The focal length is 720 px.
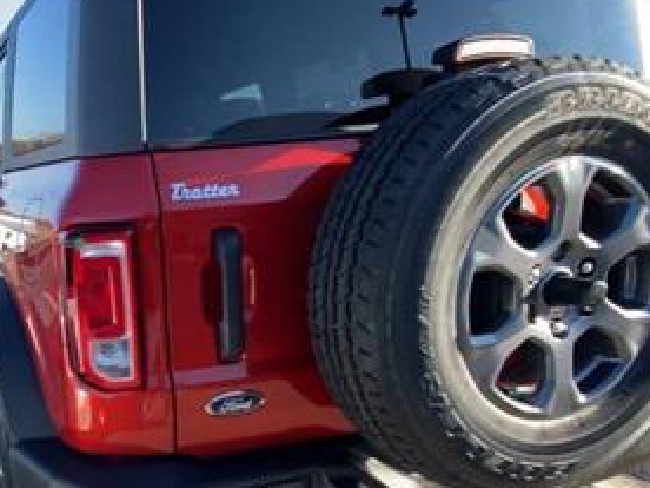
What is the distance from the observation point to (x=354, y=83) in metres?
2.08

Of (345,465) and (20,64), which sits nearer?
(345,465)

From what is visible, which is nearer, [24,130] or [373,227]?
[373,227]

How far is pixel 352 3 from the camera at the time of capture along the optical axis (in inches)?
82.9

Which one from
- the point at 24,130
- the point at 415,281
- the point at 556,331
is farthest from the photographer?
the point at 24,130

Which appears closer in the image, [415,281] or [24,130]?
[415,281]

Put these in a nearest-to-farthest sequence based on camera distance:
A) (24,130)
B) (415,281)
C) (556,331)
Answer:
(415,281), (556,331), (24,130)

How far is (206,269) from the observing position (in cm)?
176

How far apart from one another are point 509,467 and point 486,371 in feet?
0.78

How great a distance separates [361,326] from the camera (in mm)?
1682

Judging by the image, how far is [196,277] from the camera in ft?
5.76

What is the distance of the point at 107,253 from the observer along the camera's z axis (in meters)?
1.65

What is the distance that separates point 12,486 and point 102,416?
18.5 inches

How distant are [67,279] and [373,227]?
0.73m

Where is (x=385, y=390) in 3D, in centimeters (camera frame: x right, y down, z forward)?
(13, 33, 166)

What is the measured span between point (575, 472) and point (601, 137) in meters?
0.83

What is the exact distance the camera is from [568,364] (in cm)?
196

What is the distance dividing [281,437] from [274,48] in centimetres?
103

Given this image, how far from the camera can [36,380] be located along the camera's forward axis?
1.94 m

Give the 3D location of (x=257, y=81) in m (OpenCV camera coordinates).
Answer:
(-0.18, -0.42, 1.94)

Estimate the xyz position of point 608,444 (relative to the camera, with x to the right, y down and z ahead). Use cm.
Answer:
(71, 52, 202)

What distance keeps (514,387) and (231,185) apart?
910 millimetres

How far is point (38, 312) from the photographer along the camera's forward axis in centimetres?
192
